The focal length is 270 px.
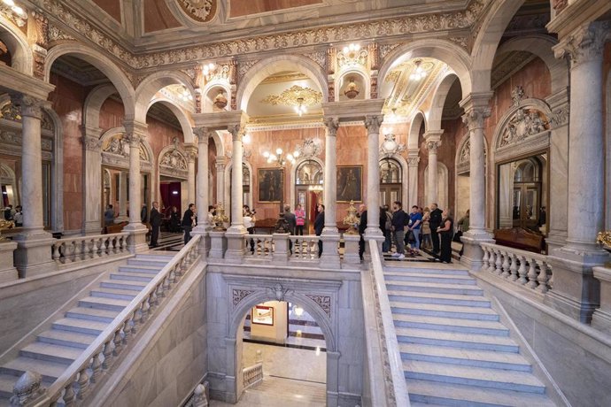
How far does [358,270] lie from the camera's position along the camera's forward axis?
5.92 meters

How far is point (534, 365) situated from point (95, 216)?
11.6 m

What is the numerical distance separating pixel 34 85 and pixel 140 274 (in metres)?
4.58

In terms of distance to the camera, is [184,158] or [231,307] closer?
[231,307]

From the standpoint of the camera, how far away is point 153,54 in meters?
7.71

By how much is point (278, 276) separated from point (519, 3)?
718 centimetres

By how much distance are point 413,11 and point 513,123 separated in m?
4.45

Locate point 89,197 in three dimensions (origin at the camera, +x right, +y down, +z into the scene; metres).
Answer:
(-7.08, -0.19, 8.73)

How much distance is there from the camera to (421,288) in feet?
16.9

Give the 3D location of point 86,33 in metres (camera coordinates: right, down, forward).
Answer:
(-5.39, -4.20, 6.55)

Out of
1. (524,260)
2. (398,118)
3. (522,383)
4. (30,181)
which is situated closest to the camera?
(522,383)

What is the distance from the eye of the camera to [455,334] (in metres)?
4.18

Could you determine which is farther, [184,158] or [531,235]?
[184,158]

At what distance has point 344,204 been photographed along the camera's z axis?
12.5m

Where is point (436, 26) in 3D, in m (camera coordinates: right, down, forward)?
(3.02, -4.10, 6.14)

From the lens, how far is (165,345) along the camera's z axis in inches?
203

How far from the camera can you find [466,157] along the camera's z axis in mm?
10570

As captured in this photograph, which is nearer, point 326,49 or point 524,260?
point 524,260

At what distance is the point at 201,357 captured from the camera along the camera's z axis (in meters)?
6.32

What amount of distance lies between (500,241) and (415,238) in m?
2.24

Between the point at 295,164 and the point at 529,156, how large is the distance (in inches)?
348

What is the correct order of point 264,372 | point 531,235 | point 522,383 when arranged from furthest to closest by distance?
point 264,372
point 531,235
point 522,383

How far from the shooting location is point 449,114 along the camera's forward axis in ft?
36.6
